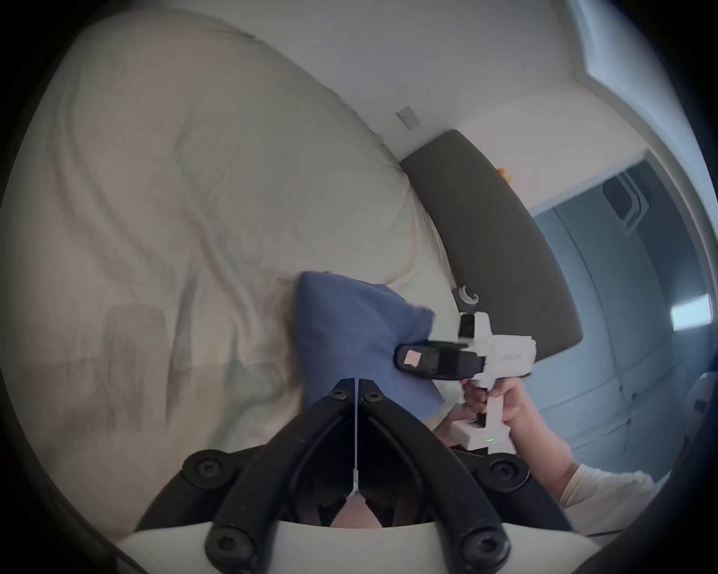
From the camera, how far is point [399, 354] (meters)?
0.248 meters

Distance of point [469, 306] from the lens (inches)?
29.0 inches

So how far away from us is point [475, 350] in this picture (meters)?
0.240 meters

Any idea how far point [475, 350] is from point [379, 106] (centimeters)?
140.6 centimeters

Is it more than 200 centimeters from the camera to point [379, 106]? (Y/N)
N

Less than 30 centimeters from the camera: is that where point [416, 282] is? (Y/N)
N

